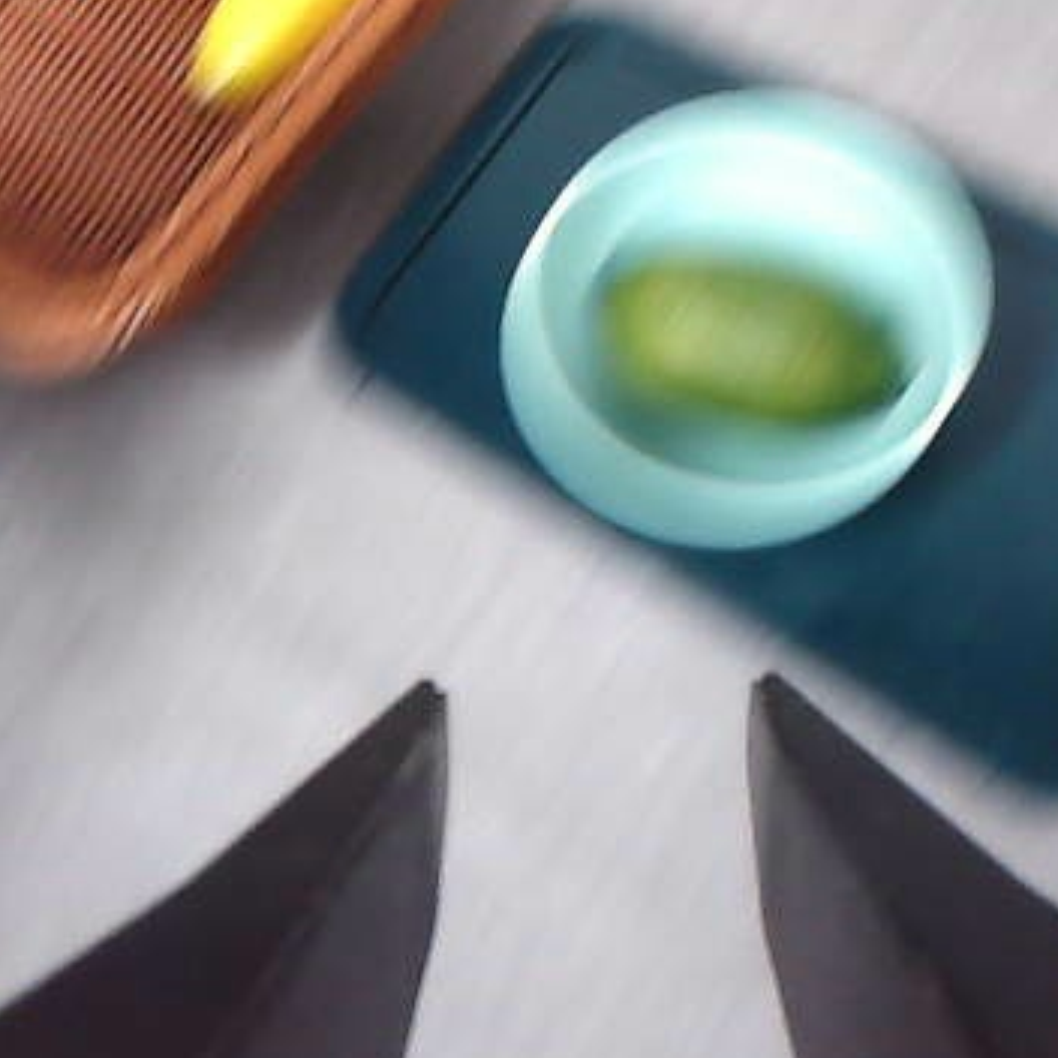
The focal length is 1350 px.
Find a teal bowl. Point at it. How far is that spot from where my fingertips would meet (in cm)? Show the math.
Where the fingertips would meet: at (602, 723), depth ≈ 12.3 cm
Teal bowl: at (804, 184), depth ≈ 38.0 cm
Forward = object depth − fingertip depth = 38.0 − 12.3 = 25.7 cm
Right of the fingertips ≈ 5.9 cm
Down from the fingertips ≈ -9.0 cm
Distance = √(forward² + right² + down²) = √(25.7² + 5.9² + (-9.0)²) = 27.9 cm
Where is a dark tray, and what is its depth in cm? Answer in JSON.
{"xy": [1032, 596], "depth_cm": 37.2}
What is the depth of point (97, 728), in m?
0.396
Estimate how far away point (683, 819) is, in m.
0.367
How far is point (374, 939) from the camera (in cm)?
9.6
